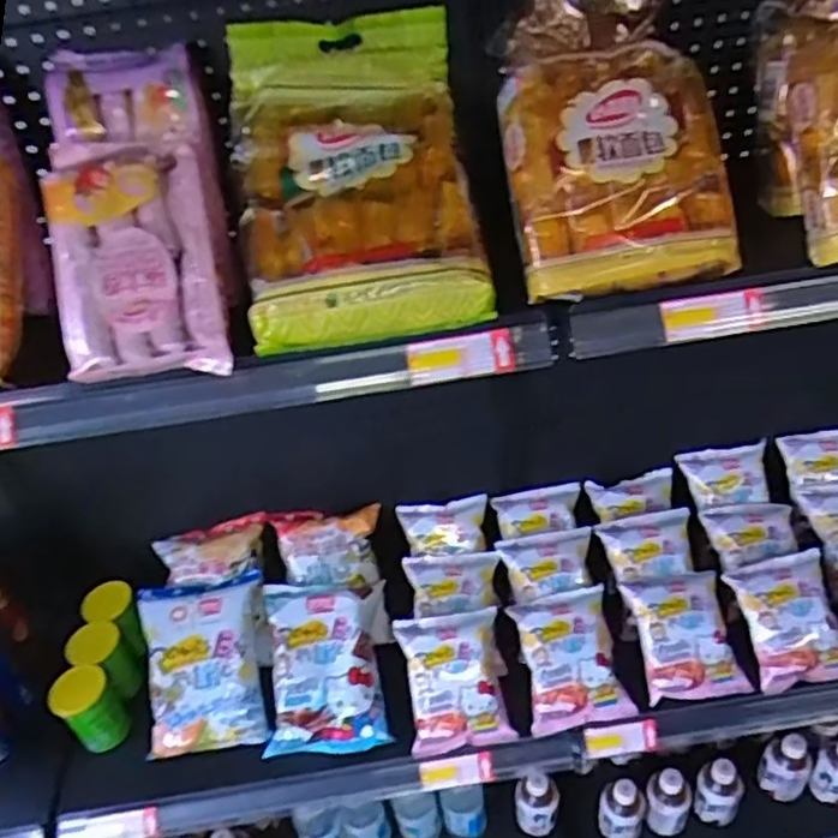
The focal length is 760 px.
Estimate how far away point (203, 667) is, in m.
1.015
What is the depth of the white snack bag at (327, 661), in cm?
102.9
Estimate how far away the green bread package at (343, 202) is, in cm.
70.7
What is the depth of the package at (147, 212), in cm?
68.6
